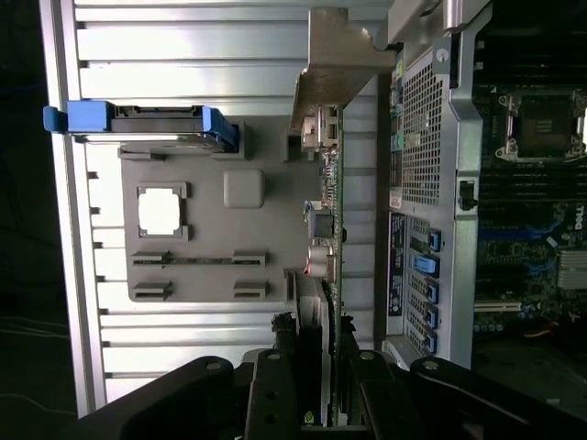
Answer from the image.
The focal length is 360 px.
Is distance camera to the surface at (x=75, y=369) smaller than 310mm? No
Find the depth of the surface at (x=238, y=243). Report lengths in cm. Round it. 41cm
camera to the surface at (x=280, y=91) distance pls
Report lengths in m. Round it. 0.40m
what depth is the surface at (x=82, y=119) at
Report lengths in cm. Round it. 24cm
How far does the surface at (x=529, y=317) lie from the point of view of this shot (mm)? 405mm
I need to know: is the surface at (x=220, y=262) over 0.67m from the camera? No
